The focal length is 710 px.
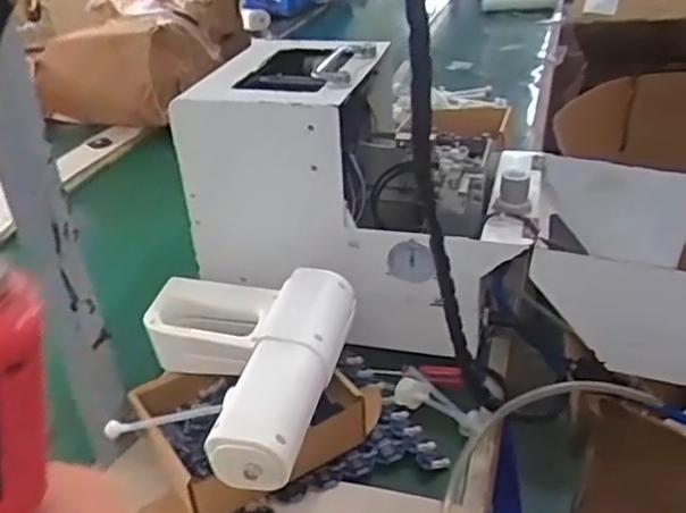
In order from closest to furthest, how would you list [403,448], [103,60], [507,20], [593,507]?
[403,448], [593,507], [103,60], [507,20]

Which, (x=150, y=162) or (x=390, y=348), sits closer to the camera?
(x=390, y=348)

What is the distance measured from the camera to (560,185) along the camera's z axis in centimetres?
82.9

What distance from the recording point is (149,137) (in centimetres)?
142.7

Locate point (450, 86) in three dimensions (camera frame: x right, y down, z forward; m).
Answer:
(0.241, -0.381, 1.589)

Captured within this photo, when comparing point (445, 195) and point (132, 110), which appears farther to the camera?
point (132, 110)

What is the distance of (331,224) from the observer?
2.301 ft

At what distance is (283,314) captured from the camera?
665 millimetres

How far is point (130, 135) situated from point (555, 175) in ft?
2.989

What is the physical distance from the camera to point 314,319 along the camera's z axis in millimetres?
666

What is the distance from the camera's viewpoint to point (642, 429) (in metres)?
0.847

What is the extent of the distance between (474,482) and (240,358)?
23.2 cm

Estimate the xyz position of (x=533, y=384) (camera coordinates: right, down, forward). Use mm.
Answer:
(197, 132, 735)

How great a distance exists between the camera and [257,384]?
1.837 feet

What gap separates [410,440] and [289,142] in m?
0.298

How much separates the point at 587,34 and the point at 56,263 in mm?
2142

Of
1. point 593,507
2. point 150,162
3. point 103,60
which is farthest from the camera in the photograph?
point 150,162

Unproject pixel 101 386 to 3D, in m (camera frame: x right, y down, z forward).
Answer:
(-0.211, 0.114, 0.619)

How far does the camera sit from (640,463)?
2.760ft

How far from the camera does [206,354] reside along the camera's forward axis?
0.631 meters

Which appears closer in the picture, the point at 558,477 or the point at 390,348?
the point at 390,348

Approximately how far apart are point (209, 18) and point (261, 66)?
0.824m

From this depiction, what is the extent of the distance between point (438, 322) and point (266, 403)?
0.245 meters
